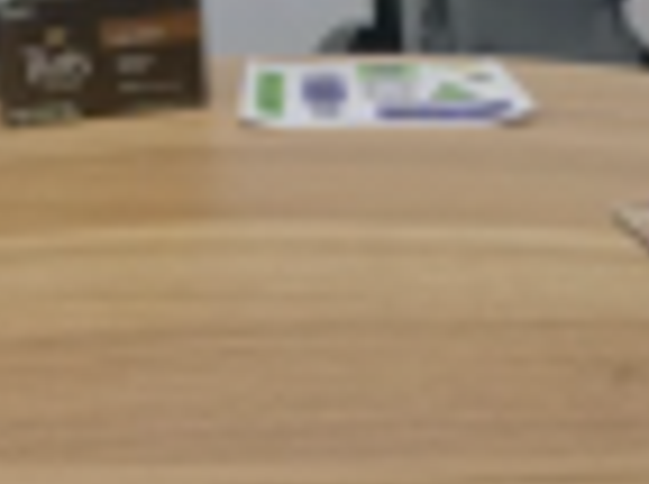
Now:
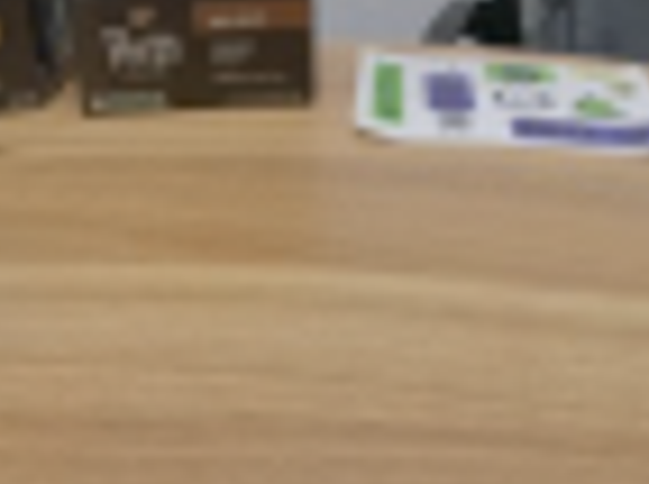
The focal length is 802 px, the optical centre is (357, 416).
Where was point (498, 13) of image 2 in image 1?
[380, 36]
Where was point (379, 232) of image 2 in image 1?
[263, 195]
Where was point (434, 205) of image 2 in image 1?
[309, 172]
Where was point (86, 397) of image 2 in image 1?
[24, 326]
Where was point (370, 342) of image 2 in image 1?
[256, 270]
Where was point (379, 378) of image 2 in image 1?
[265, 294]
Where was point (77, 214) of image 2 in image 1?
[7, 201]
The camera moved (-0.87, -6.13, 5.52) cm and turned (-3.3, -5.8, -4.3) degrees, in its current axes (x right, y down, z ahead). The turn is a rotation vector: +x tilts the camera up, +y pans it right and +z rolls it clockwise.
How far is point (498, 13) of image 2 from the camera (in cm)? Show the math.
Match in image 1: (380, 36)
Lens distortion: too large to triangulate
Depth by eye ≈ 109.4 cm
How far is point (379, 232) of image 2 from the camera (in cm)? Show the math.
Match in image 1: (263, 195)
Lens distortion: too large to triangulate
Depth by eye ≈ 35.9 cm
